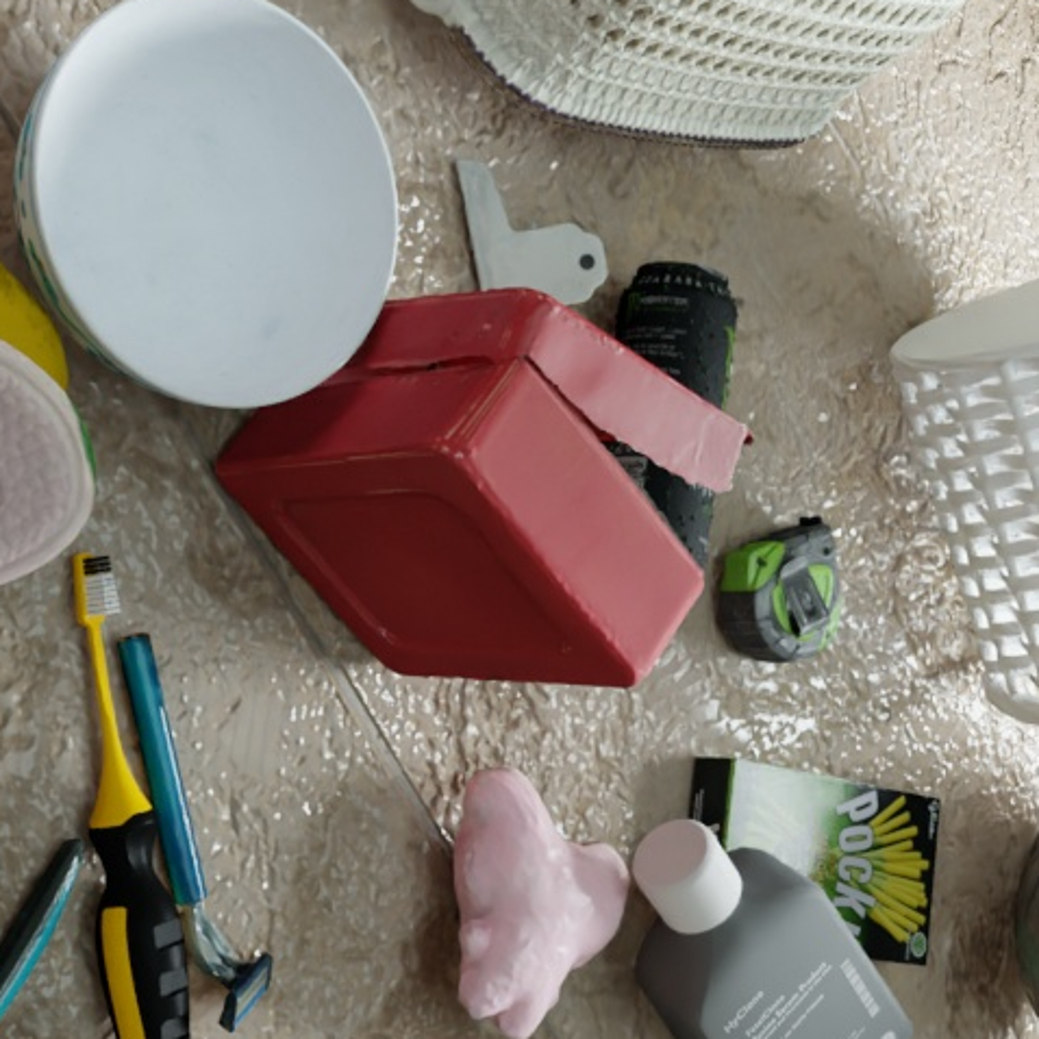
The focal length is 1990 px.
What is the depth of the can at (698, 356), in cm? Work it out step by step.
Edge pixels: (717, 272), (685, 547)
Actual span ≈ 12.0 cm
Span in pixels = sqrt((717 - 685)^2 + (547 - 272)^2) = 277 px
Depth = focal length * actual span / span in pixels = 1990 * 12.0 / 277 = 86.2 cm
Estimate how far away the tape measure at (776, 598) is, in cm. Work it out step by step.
Edge pixels: (779, 527), (778, 663)
Actual span ≈ 6.3 cm
Span in pixels = sqrt((779 - 778)^2 + (663 - 527)^2) = 136 px
Depth = focal length * actual span / span in pixels = 1990 * 6.3 / 136 = 92.2 cm
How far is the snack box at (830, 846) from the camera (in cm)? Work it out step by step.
Edge pixels: (688, 808), (937, 855)
Actual span ≈ 11.8 cm
Span in pixels = sqrt((937 - 688)^2 + (855 - 808)^2) = 253 px
Depth = focal length * actual span / span in pixels = 1990 * 11.8 / 253 = 92.8 cm
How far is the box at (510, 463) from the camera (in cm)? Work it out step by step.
Edge pixels: (253, 414), (646, 676)
Actual span ≈ 17.2 cm
Span in pixels = sqrt((646 - 253)^2 + (676 - 414)^2) = 472 px
Depth = focal length * actual span / span in pixels = 1990 * 17.2 / 472 = 72.5 cm
